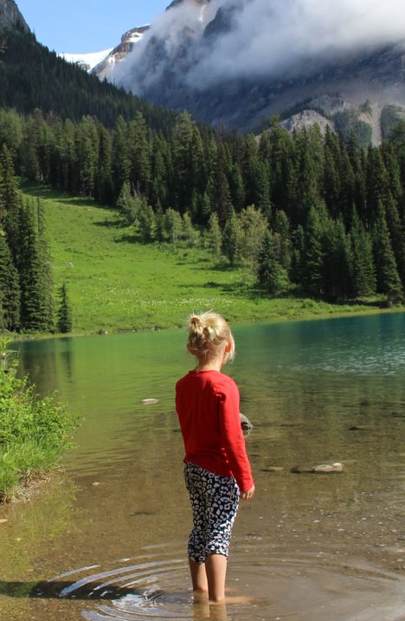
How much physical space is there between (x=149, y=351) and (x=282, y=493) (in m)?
40.8

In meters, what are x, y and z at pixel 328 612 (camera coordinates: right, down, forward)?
(1.12, 2.70, 6.53)

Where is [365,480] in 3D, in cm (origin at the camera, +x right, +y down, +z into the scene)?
(276, 288, 1234)

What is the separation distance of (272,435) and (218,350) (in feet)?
38.0

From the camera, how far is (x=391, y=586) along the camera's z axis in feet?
23.4

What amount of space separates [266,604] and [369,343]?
4168 cm

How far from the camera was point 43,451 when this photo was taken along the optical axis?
13.3m

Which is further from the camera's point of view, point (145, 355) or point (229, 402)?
point (145, 355)

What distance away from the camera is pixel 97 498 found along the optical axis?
11.7 metres

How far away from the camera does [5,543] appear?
891 cm

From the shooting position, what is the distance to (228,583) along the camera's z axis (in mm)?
7462

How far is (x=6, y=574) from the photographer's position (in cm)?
774

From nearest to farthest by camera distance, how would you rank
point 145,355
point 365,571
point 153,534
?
point 365,571 → point 153,534 → point 145,355

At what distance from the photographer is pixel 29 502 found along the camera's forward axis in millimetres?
11241

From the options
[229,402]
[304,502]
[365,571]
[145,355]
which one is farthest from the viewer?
[145,355]

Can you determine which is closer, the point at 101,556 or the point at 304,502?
the point at 101,556

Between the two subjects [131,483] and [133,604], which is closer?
[133,604]

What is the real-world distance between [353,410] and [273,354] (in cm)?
2284

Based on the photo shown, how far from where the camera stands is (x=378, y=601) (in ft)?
22.2

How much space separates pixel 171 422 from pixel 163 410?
8.66 ft

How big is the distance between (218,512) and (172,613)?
1.01 metres

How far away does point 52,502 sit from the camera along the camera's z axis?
37.1 ft

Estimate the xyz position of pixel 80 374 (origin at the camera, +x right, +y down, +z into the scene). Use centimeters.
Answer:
(-646, 339, 3743)
